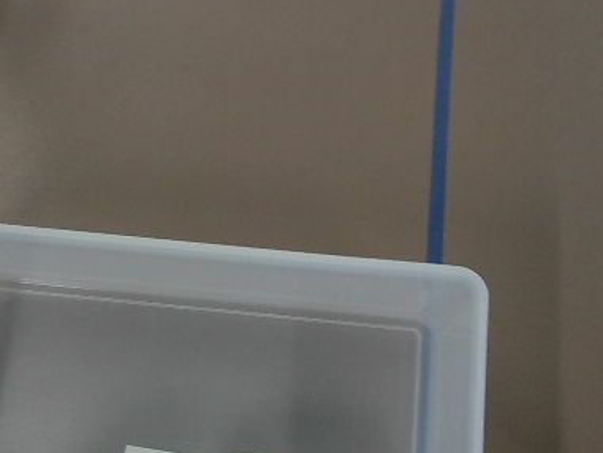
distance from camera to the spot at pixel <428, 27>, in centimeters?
51.5 centimeters
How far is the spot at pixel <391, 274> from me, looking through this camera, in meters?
0.355 meters
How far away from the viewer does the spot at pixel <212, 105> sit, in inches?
19.6 inches
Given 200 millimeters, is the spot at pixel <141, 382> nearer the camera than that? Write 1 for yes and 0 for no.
0
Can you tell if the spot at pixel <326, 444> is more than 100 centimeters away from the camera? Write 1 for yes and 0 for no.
0
